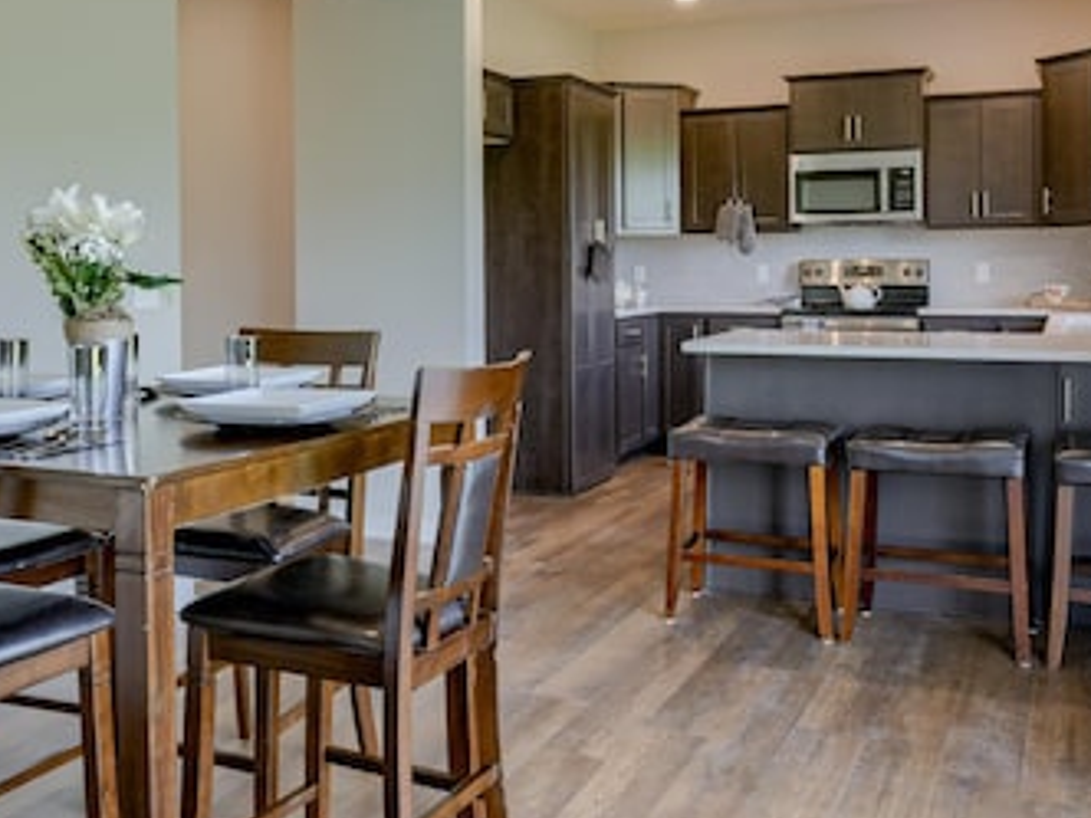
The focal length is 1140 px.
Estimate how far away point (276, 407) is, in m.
1.957
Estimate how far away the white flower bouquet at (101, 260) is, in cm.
209.0
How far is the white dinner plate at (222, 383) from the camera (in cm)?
244.6
